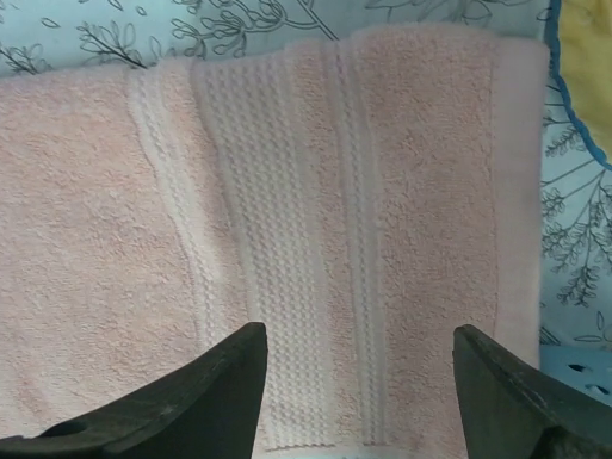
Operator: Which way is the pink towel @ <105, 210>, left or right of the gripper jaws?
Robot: For the pink towel @ <105, 210>, it's left.
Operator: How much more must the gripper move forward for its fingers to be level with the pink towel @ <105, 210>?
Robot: The pink towel @ <105, 210> is 6.2 centimeters ahead.
